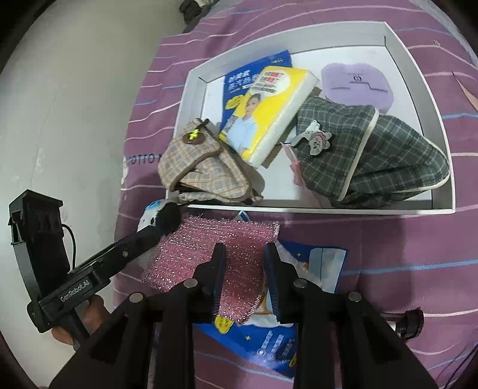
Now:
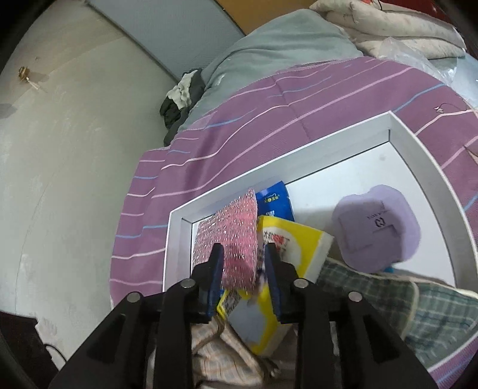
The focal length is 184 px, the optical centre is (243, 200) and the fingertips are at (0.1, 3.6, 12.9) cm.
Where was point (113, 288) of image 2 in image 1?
[128, 147]
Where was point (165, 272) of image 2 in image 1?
[178, 119]
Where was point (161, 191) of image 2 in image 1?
[182, 60]
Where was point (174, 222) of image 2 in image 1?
[192, 79]
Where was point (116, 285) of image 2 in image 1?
[131, 143]
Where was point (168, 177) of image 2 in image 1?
[190, 49]
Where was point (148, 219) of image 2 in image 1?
[167, 82]
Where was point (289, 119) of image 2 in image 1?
[300, 12]
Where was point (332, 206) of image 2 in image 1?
[323, 66]
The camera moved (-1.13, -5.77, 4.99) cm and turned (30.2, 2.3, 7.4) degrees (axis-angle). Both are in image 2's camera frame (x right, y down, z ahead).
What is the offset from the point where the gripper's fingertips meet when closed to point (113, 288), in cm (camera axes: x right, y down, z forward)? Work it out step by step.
Match in image 1: (128, 147)
Lens distortion: too large to triangulate
Depth ≈ 20.2 cm
Right of the camera ≈ -19.4 cm
Down from the camera ≈ 13.2 cm
Offset = (right, down, depth) - fingertips = (-19.4, 13.2, 20.2) - (0.1, 3.6, 12.9) = (-19.5, 9.6, 7.3) cm
Is that point where the fingertips would close? no
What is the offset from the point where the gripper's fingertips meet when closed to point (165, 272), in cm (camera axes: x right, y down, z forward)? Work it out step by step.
Match in image 1: (178, 119)
Lens distortion: too large to triangulate
Depth ≈ 17.1 cm
Right of the camera ≈ -8.2 cm
Down from the camera ≈ 7.5 cm
Offset = (right, down, depth) - fingertips = (-8.2, 7.5, 17.1) - (0.1, 3.6, 12.9) = (-8.3, 3.9, 4.2) cm
Is that point where the fingertips would close? no
